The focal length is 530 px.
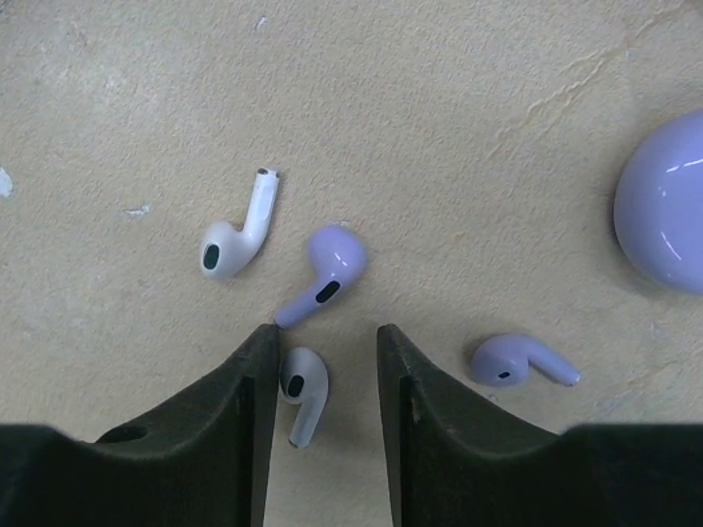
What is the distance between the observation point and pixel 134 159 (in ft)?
0.456

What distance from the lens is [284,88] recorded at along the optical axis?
138mm

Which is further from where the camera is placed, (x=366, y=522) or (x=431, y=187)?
(x=366, y=522)

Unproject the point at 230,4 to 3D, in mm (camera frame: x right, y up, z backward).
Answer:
(-31, 66, -133)

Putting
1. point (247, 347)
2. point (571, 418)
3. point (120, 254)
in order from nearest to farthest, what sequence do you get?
point (247, 347)
point (120, 254)
point (571, 418)

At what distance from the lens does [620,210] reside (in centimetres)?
14.4

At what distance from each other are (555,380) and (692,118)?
8.0 centimetres

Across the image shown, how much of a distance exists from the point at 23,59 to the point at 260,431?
4.42 inches

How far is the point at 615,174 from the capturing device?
0.150m

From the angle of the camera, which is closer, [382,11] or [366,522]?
[382,11]

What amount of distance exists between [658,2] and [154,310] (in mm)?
160

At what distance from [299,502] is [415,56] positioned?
0.137 metres

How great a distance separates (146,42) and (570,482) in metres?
0.139

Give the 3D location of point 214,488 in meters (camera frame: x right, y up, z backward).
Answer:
(-0.017, -0.028, -0.064)

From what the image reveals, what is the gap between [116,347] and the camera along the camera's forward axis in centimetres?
14.9

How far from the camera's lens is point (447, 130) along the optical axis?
144 millimetres

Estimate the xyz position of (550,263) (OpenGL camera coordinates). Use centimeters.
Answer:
(5.7, 0.0, -15.4)

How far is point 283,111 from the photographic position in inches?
5.49

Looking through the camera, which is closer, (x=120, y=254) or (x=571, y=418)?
(x=120, y=254)

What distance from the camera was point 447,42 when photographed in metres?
0.139

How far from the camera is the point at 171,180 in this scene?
0.141m

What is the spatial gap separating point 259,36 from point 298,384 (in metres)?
0.094

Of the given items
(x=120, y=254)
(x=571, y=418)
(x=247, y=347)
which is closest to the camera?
(x=247, y=347)
